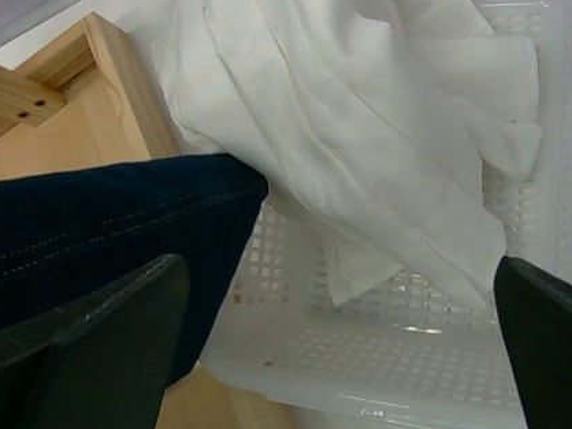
What is the distance between the point at 292,365 and the white basket at pixel 563,261, measured point to point?
7.6 inches.

What is the distance between the point at 110,242 and the point at 418,2, measured point to point?
12.8 inches.

What is the distance between the point at 307,159 and the point at 509,100, measured point to point?
6.7 inches.

What is the distance between the point at 115,155 and the point at 289,145, measured point to point?
10.5 inches.

